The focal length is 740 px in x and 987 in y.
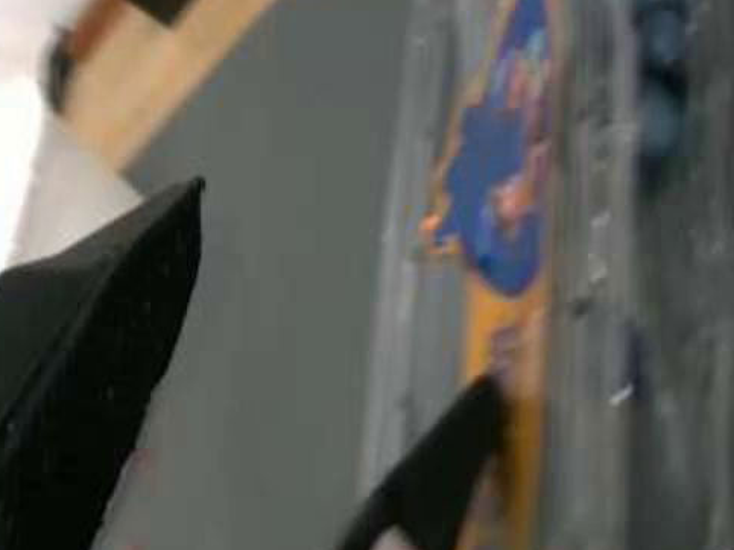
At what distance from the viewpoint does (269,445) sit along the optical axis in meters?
0.308

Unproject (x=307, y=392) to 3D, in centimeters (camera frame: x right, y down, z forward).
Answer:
(-2.2, 3.4, 30.0)

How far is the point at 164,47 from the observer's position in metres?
0.567

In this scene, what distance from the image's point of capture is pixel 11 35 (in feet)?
2.791

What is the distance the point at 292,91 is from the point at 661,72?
226 millimetres

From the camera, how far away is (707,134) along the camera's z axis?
196 millimetres

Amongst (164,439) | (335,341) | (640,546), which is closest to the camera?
(640,546)

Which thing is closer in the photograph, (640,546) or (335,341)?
(640,546)

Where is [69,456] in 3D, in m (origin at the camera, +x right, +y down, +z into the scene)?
(-0.033, 0.015, 0.089)

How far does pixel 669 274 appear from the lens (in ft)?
0.634

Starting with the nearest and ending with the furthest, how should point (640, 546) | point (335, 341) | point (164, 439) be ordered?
point (640, 546) → point (335, 341) → point (164, 439)

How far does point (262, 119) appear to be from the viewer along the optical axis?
40.3 cm

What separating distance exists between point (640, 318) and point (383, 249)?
0.116 meters

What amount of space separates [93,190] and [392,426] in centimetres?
21.5

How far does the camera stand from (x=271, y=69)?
1.358ft

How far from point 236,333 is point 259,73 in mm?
127

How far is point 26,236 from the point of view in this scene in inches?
13.95

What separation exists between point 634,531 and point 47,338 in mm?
144

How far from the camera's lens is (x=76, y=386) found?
0.090m

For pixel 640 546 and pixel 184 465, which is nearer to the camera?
pixel 640 546

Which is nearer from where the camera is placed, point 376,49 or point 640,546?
point 640,546

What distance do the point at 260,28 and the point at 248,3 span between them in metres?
0.037

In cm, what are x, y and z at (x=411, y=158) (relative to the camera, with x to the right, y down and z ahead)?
(1.8, -3.5, 28.8)
